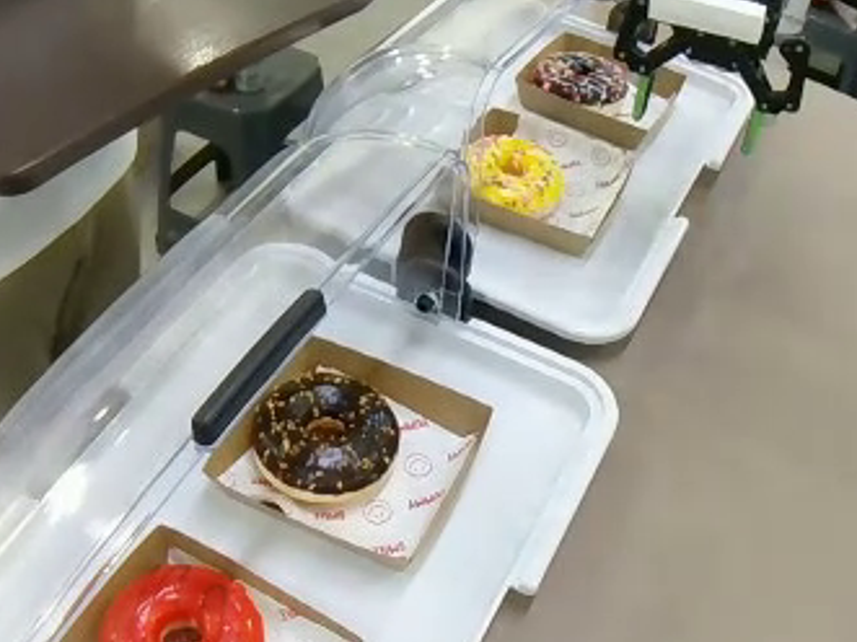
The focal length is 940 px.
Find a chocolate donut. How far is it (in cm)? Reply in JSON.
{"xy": [327, 433], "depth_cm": 57.1}
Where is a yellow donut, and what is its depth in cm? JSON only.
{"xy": [519, 174], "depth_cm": 78.0}
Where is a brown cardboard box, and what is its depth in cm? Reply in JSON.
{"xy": [599, 122], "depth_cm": 85.6}
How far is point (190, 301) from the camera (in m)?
0.444
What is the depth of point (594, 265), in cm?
75.6
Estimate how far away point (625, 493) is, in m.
0.629
